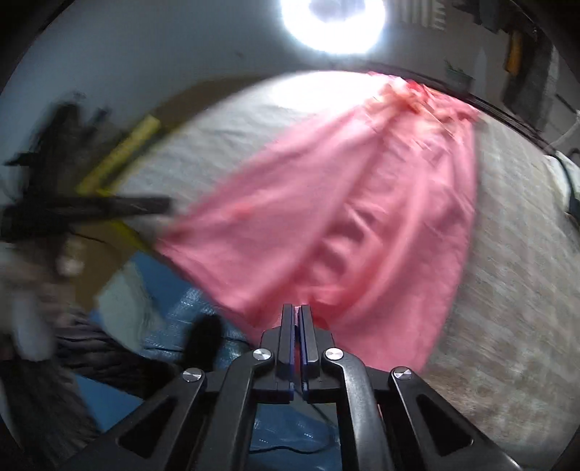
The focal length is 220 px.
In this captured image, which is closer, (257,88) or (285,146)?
(285,146)

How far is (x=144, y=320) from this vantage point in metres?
0.467

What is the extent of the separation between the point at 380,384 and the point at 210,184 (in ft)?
0.861

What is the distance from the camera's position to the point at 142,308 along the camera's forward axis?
1.596ft

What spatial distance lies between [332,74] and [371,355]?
57.3 centimetres

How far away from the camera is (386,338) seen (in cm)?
12.5

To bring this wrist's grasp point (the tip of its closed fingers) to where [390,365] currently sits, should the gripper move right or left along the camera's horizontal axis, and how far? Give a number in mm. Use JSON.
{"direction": "right", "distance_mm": 61}

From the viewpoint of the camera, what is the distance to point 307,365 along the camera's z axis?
0.074m

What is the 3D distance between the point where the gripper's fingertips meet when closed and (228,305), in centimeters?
5.1

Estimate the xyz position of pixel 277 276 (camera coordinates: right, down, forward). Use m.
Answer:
(-0.010, 0.021, 0.159)

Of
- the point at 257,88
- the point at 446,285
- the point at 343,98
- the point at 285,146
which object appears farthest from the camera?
the point at 257,88

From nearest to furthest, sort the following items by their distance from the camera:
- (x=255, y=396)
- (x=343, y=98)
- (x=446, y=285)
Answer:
(x=255, y=396) → (x=446, y=285) → (x=343, y=98)

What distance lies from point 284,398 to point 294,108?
0.387m

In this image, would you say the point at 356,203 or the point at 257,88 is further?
the point at 257,88

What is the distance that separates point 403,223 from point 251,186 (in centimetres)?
15.0

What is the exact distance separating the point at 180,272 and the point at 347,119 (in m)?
0.277

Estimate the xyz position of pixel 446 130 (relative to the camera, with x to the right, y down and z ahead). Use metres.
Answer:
(0.212, -0.161, 0.218)

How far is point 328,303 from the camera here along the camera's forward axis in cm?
14.5

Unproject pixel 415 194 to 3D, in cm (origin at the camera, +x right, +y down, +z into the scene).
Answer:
(11.4, -4.9, 17.6)

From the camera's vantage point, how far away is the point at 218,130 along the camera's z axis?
0.341 meters

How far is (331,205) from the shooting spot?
184 millimetres

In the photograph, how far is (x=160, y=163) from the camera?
34.5cm

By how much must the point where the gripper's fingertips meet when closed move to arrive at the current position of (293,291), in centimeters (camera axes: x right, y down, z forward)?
(0.1, -0.6, 2.4)

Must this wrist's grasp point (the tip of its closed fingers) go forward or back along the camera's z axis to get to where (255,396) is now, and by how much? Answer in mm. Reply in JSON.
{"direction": "back", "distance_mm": 67}

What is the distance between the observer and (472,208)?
0.155 m

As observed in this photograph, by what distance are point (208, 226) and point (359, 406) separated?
0.199m

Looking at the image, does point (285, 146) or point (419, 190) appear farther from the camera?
point (285, 146)
